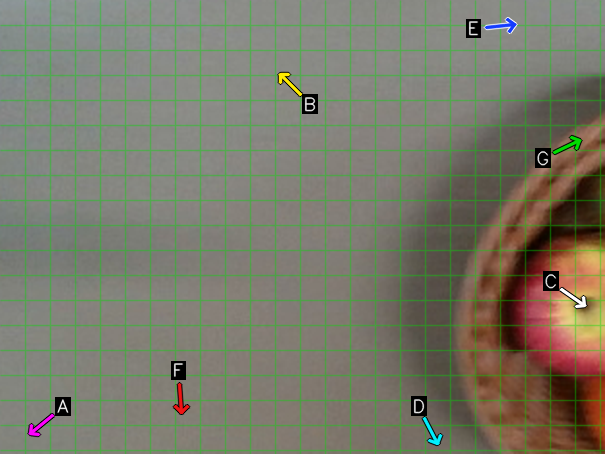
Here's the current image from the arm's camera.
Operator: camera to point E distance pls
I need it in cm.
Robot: 38.4 cm
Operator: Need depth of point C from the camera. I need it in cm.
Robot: 35.0 cm
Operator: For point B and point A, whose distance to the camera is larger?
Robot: Point A
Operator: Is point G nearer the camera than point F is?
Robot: Yes
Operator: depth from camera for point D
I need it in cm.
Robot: 46.3 cm
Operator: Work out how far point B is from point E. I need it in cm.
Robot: 12.4 cm
